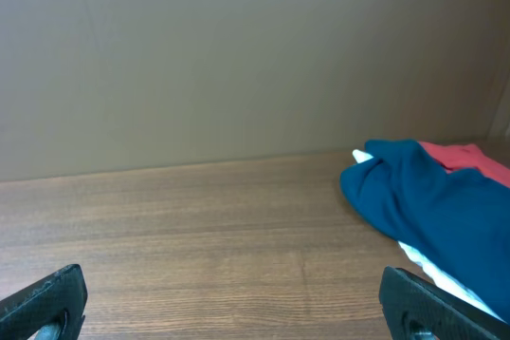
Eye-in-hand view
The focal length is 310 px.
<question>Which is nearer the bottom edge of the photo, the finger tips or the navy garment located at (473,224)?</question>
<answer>the finger tips</answer>
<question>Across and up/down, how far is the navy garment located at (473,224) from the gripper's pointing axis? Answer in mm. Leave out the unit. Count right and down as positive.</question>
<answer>[+244, +115]</answer>
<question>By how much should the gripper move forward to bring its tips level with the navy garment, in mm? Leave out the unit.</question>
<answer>196</answer>
